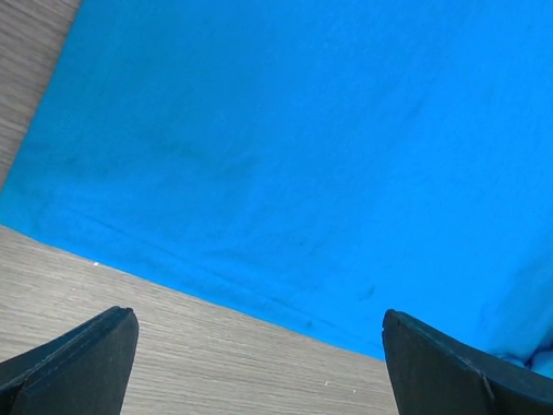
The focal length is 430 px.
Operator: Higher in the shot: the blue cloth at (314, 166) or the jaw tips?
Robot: The blue cloth at (314, 166).
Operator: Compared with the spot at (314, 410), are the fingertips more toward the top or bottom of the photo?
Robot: Top.
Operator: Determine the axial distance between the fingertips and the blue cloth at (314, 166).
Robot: 5.2 inches.
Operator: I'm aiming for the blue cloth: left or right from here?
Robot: Right.
